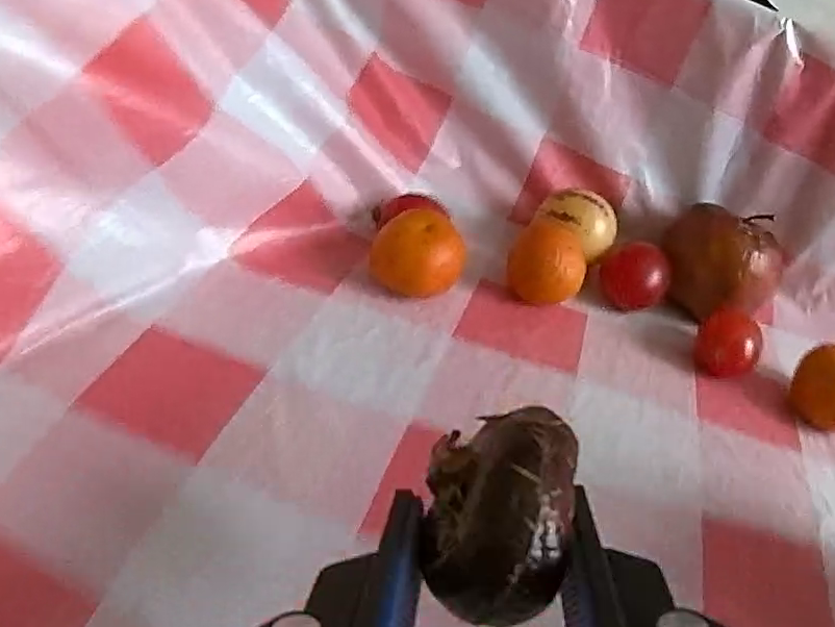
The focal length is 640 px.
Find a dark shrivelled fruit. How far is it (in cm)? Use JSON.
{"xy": [504, 492], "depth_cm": 10.1}
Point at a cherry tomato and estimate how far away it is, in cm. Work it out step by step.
Location: (400, 204)
Opposite edges: (373, 213), (440, 202)
Size in pixels = √((440 - 373)² + (213 - 202)²) = 68 px
Physical size ≈ 3.4 cm
Depth = focal length × physical size / size in pixels = 640 × 3.4 / 68 = 32.0 cm
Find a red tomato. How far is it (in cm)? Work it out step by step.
Location: (730, 341)
Opposite edges: (728, 309), (728, 376)
Size in pixels = 376 - 309 = 67 px
Physical size ≈ 3.2 cm
Depth = focal length × physical size / size in pixels = 640 × 3.2 / 67 = 30.6 cm
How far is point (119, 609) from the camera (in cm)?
14.2
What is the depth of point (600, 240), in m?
0.322
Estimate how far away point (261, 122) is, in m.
0.272
